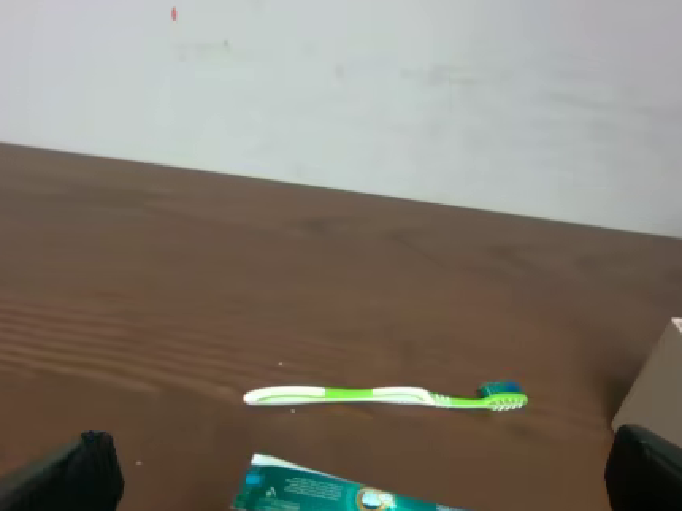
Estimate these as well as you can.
[request] Say which of the green toothbrush near (503, 397) and the teal toothpaste tube near (292, 492) is closer to the gripper's fingertips.
[reply] The teal toothpaste tube is nearest.
